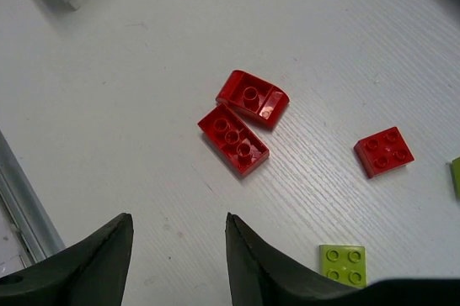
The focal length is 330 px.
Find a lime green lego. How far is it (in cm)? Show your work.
Location: (342, 261)
Opposite edges: (321, 266), (365, 266)
Apparent span = 365 − 321 = 44 px
True span ≈ 3.2 cm
Depth = focal length × true span ÷ apparent span = 330 × 3.2 ÷ 44 = 24.0 cm
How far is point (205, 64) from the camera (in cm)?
34.1
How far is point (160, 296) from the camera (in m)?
0.308
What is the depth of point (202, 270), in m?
0.303
